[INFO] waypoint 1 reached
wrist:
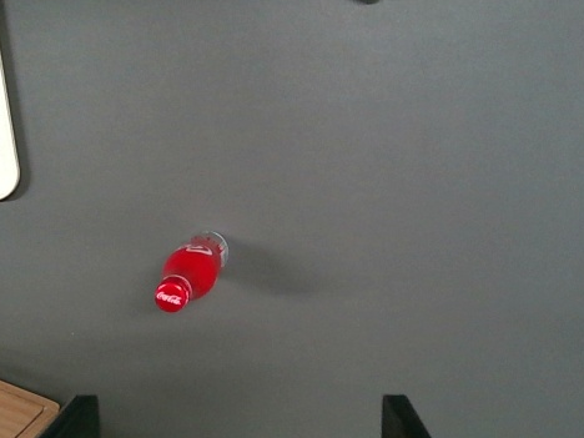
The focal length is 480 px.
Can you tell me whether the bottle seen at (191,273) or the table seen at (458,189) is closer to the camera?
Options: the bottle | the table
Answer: the bottle
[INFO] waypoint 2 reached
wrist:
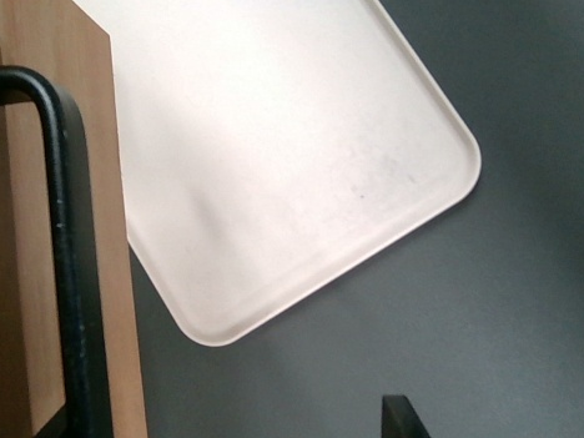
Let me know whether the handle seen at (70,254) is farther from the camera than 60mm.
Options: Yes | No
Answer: Yes
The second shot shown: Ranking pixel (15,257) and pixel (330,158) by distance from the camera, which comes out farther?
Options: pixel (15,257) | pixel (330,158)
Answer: pixel (330,158)
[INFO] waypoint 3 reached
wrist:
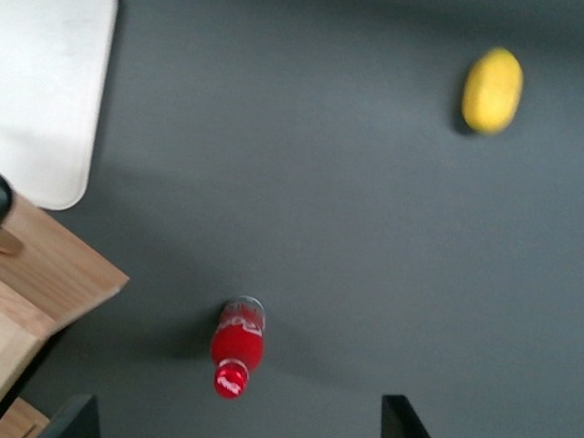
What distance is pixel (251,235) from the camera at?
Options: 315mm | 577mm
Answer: 577mm
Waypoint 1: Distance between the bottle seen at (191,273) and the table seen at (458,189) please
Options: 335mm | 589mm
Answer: 335mm
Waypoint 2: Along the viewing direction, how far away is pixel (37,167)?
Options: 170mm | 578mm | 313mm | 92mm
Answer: 170mm
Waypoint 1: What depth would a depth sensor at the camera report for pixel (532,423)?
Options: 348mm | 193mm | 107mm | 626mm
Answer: 626mm
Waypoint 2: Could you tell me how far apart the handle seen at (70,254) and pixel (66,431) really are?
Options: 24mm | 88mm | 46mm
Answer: 46mm
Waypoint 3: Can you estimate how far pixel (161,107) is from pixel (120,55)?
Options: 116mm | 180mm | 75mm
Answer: 75mm
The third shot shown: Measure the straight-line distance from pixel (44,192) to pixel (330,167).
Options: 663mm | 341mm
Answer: 341mm
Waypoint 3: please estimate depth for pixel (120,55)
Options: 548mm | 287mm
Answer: 548mm
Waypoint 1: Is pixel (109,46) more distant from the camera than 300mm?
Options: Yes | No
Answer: Yes
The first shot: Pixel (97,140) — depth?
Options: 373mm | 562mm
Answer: 562mm
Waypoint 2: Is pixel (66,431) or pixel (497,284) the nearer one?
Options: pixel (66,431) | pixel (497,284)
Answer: pixel (66,431)
